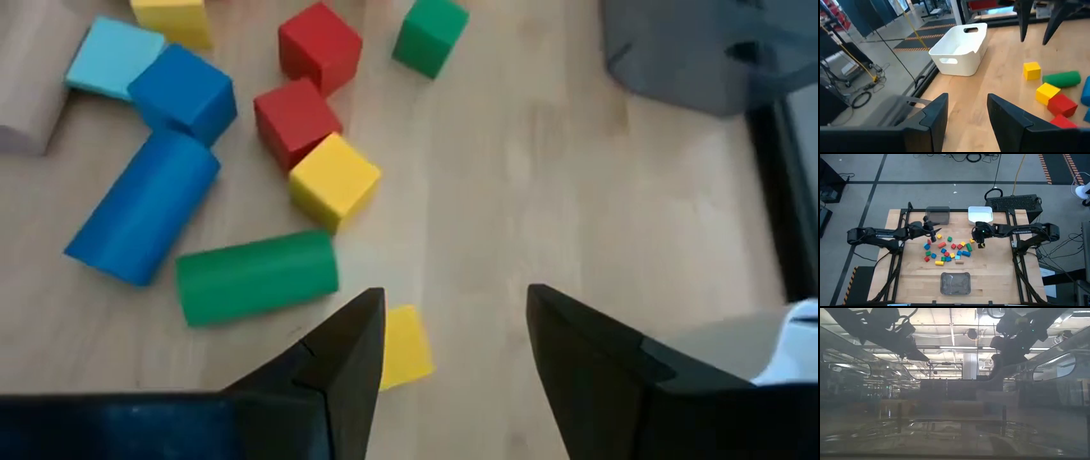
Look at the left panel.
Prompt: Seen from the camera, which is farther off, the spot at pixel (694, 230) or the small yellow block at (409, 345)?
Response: The farther one is the spot at pixel (694, 230).

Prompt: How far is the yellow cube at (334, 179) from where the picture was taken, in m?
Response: 0.18 m from the camera.

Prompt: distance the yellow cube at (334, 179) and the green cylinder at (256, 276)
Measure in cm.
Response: 5 cm or so.

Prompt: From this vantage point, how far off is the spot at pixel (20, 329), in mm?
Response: Estimated at 160 mm.

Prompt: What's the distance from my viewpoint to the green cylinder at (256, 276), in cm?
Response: The camera is 16 cm from the green cylinder at (256, 276).

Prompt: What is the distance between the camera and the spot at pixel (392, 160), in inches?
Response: The spot at pixel (392, 160) sits about 9 in away.

